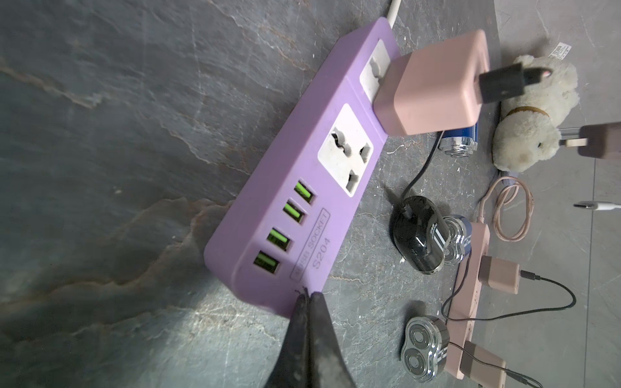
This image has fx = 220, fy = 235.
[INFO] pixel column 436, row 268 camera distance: 20.7 centimetres.
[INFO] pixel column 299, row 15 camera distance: 12.1 centimetres.
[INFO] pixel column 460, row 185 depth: 34.8 centimetres.
